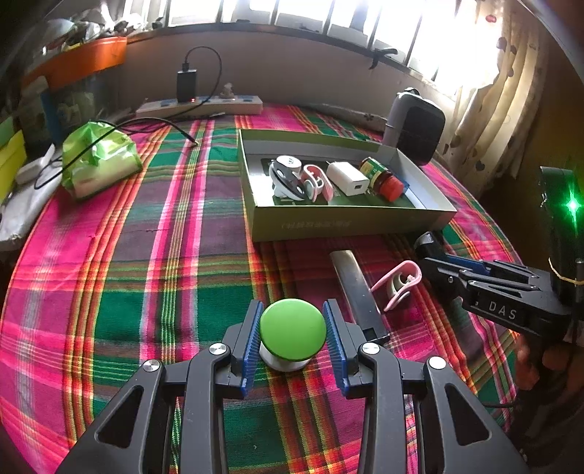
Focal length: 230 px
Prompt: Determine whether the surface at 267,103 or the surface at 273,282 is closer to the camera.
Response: The surface at 273,282.

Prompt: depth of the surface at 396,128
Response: 315 mm.

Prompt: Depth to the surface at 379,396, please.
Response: 52 mm.

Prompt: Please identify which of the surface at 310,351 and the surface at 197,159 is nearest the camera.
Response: The surface at 310,351.

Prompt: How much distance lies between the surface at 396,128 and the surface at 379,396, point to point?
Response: 392 mm.

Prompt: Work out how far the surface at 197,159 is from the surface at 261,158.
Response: 78 mm.

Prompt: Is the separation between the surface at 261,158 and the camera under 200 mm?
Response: No.

